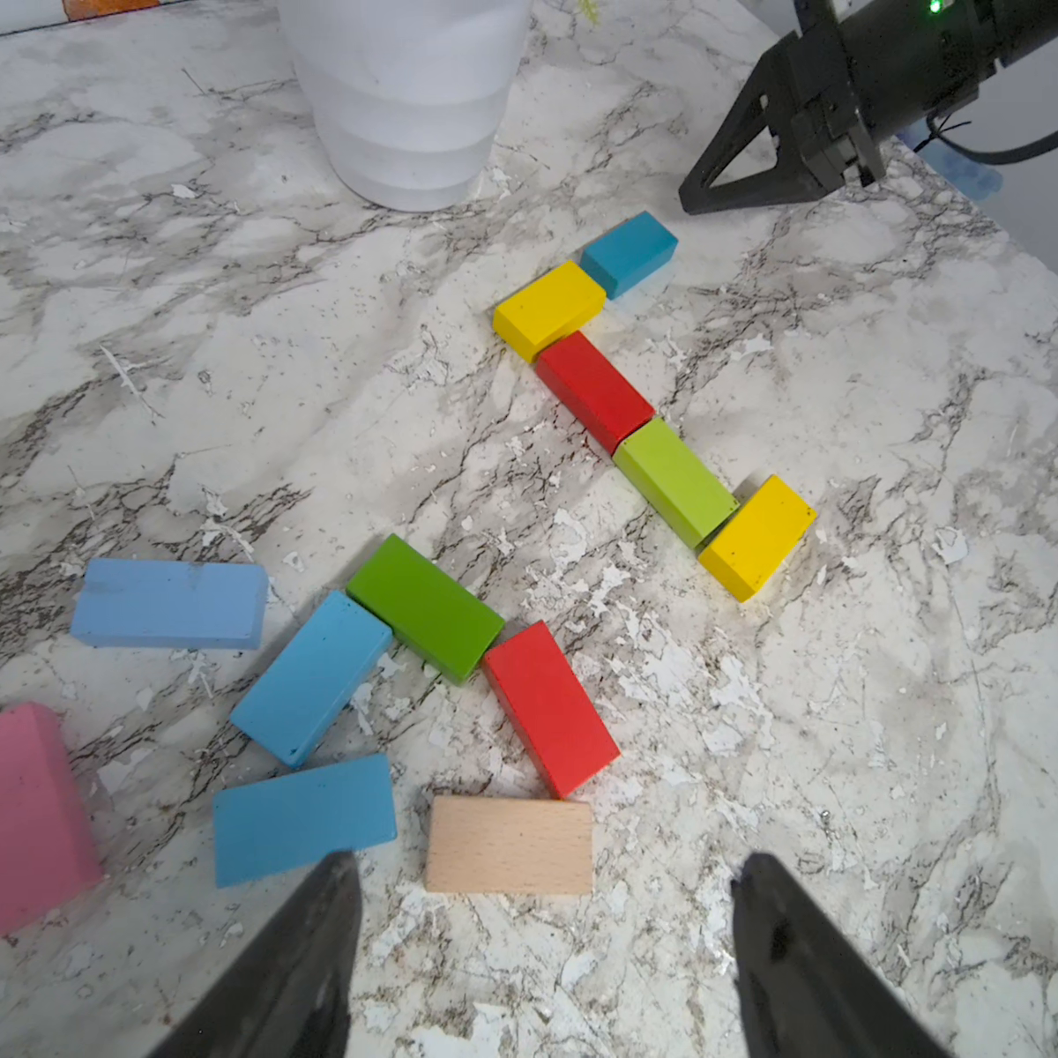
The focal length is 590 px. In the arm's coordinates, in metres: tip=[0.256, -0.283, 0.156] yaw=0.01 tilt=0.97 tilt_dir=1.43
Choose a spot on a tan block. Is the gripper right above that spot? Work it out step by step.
Tan block: pixel (510, 843)
Going straight down, the gripper lands at: (465, 873)
Error right in the image ~ 0.016 m
Error up in the image ~ 0.009 m
Image right, in the arm's axes = (cos(yaw), sin(yaw)) = (cos(0.01), sin(0.01)) = (1.000, 0.010)
Image up, in the arm's axes = (-sin(yaw), cos(yaw)) = (-0.010, 1.000)
Move = error right * image right + error up * image up = 0.016 * (1.000, 0.010) + 0.009 * (-0.010, 1.000) = (0.016, 0.009) m
Goal = tip + move = (0.256, -0.283) + (0.016, 0.009) = (0.272, -0.274) m
Distance to move = sqrt(0.016**2 + 0.009**2) = 0.018 m
Lined up (within 0.02 m)? 0.018 < 0.02, so yes
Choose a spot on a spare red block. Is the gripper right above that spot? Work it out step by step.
Spare red block: pixel (549, 708)
Going straight down, the gripper lands at: (465, 873)
Error right in the image ~ 0.030 m
Error up in the image ~ 0.054 m
Image right, in the arm's axes = (cos(yaw), sin(yaw)) = (cos(0.01), sin(0.01)) = (1.000, 0.010)
Image up, in the arm's axes = (-sin(yaw), cos(yaw)) = (-0.010, 1.000)
Move = error right * image right + error up * image up = 0.030 * (1.000, 0.010) + 0.054 * (-0.010, 1.000) = (0.029, 0.054) m
Goal = tip + move = (0.256, -0.283) + (0.029, 0.054) = (0.285, -0.229) m
Distance to move = sqrt(0.029**2 + 0.054**2) = 0.061 m
Lined up (within 0.02 m)? 0.061 >= 0.02, so no
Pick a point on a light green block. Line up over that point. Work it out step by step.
Light green block: pixel (673, 476)
Going straight down, the gripper lands at: (465, 873)
Error right in the image ~ 0.093 m
Error up in the image ~ 0.162 m
Image right, in the arm's axes = (cos(yaw), sin(yaw)) = (cos(0.01), sin(0.01)) = (1.000, 0.010)
Image up, in the arm's axes = (-sin(yaw), cos(yaw)) = (-0.010, 1.000)
Move = error right * image right + error up * image up = 0.093 * (1.000, 0.010) + 0.162 * (-0.010, 1.000) = (0.091, 0.163) m
Goal = tip + move = (0.256, -0.283) + (0.091, 0.163) = (0.347, -0.120) m
Distance to move = sqrt(0.091**2 + 0.163**2) = 0.187 m
Lined up to begin with (within 0.02 m)? 0.187 >= 0.02, so no
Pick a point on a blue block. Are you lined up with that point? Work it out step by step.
Blue block: pixel (301, 816)
Going straight down, the gripper lands at: (465, 873)
Error right in the image ~ -0.057 m
Error up in the image ~ 0.017 m
Image right, in the arm's axes = (cos(yaw), sin(yaw)) = (cos(0.01), sin(0.01)) = (1.000, 0.010)
Image up, in the arm's axes = (-sin(yaw), cos(yaw)) = (-0.010, 1.000)
Move = error right * image right + error up * image up = -0.057 * (1.000, 0.010) + 0.017 * (-0.010, 1.000) = (-0.057, 0.016) m
Goal = tip + move = (0.256, -0.283) + (-0.057, 0.016) = (0.199, -0.267) m
Distance to move = sqrt((-0.057)**2 + 0.016**2) = 0.059 m
Lined up (within 0.02 m)? 0.059 >= 0.02, so no
